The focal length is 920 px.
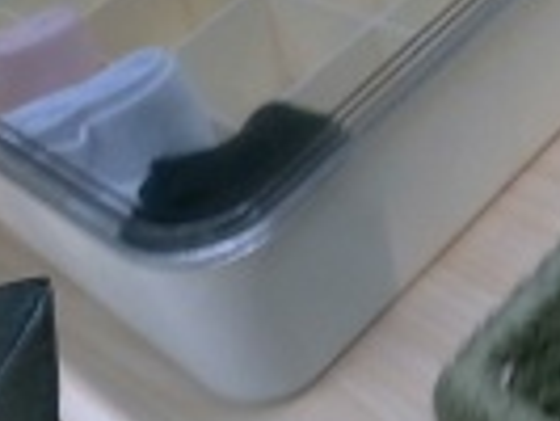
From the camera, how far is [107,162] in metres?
0.28

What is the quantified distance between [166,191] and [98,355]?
0.298ft

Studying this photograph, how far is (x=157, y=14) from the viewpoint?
0.39 metres

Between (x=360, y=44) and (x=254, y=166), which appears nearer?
(x=254, y=166)

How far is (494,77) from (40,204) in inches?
5.38

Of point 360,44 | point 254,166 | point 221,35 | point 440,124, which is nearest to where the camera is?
point 254,166

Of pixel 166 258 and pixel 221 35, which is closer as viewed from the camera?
pixel 166 258

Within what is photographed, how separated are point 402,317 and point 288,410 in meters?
0.05

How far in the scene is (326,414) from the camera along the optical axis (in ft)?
0.89

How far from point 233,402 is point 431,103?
10.9 cm

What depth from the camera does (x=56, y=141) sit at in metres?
0.28

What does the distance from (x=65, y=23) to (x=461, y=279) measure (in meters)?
0.16

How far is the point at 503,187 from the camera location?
12.27 inches

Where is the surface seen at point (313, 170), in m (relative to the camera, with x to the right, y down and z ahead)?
(0.008, -0.010, 0.230)

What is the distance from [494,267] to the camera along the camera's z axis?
11.59 inches

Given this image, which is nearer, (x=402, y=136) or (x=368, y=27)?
(x=402, y=136)

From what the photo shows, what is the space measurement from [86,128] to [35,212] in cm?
3.0

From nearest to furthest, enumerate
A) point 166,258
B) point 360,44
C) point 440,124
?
1. point 166,258
2. point 440,124
3. point 360,44

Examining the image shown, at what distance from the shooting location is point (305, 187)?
0.750 feet

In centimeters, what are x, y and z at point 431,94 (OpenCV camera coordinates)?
(4.1, -3.1, 25.2)

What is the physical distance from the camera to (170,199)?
0.24 m

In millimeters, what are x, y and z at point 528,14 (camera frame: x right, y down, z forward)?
(72, -56, 271)

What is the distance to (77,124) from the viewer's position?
0.28 m
